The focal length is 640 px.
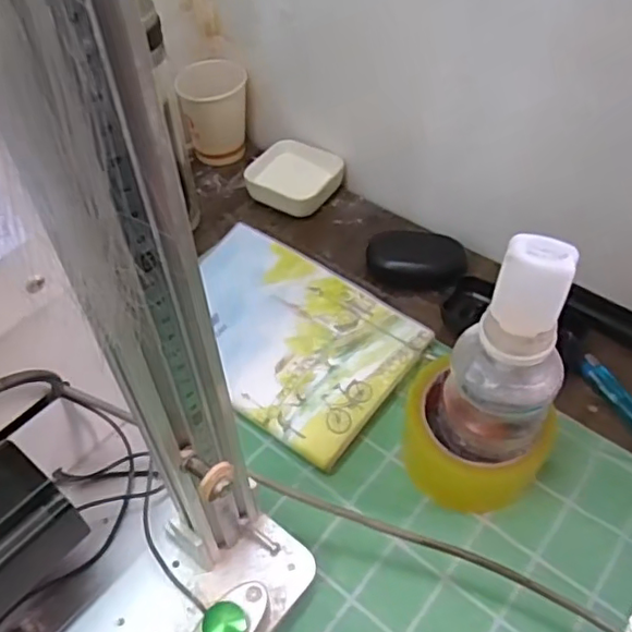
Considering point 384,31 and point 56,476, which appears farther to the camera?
point 384,31

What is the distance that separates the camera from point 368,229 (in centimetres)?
61.4

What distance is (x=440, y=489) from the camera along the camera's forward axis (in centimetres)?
42.9

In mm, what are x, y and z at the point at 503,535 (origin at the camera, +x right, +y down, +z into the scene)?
(123, 143, 417)

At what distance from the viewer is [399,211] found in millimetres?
620

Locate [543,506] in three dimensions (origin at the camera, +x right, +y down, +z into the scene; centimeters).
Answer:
(15.2, 12.8, 42.8)

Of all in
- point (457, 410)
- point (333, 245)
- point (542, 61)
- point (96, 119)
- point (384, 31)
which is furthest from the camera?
point (333, 245)

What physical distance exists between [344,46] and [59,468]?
41.3 cm

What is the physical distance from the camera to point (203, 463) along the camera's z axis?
30.0 cm

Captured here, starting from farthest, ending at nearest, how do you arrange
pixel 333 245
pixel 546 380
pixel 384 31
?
pixel 333 245, pixel 384 31, pixel 546 380

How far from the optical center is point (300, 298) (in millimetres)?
529

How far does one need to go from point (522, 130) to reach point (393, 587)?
1.143 ft

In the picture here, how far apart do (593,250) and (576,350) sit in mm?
83

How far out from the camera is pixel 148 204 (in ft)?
0.651

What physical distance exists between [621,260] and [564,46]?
16.9 centimetres

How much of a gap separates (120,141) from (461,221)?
44.5 centimetres

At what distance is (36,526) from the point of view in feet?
1.032

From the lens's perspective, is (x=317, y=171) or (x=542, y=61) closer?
(x=542, y=61)

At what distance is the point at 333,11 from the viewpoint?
1.789ft

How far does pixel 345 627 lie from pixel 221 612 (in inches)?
3.26

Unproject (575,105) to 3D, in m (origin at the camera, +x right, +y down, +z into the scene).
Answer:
(0.187, -0.152, 0.459)

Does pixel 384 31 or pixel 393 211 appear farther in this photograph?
pixel 393 211

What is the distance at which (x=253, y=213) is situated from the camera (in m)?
0.635
